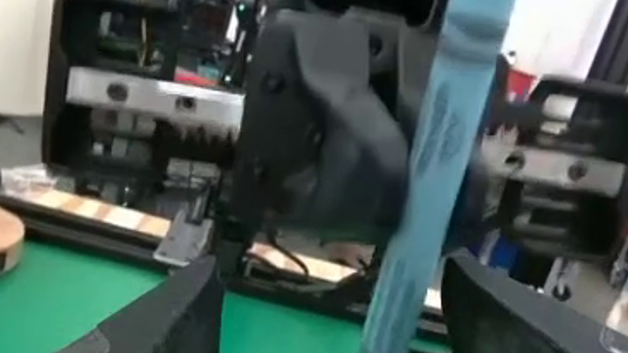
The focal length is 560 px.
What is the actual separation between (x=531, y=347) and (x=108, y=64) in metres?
0.146

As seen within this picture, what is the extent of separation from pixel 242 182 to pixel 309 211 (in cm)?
2.9

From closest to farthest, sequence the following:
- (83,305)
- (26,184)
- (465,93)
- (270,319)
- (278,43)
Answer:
1. (465,93)
2. (278,43)
3. (83,305)
4. (270,319)
5. (26,184)

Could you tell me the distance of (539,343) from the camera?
0.242 feet

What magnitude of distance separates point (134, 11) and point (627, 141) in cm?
16.3

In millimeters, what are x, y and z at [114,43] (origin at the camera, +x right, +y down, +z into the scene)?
(-64, -42, 174)

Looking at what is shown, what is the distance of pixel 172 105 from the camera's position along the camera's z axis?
0.173 m

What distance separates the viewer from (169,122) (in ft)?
0.589

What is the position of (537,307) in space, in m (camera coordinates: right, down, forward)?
(0.033, 0.019, 0.083)

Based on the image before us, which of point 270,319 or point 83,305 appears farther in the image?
point 270,319

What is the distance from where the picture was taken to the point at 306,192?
0.151m

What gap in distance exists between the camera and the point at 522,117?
19.1 cm

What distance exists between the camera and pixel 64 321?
0.497 m

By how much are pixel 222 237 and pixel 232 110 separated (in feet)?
1.630

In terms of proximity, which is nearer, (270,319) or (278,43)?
(278,43)

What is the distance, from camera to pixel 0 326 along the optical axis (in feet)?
1.507

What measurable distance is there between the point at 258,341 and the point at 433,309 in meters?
0.283

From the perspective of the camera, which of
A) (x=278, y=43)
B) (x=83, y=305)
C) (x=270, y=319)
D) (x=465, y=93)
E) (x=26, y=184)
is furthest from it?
(x=26, y=184)

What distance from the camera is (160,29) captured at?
7.02 inches

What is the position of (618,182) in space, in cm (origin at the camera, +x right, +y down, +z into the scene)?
(9.9, 0.2, 18.7)

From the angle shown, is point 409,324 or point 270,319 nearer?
point 409,324

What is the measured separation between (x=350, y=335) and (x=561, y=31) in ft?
11.598

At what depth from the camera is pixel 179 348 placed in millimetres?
75
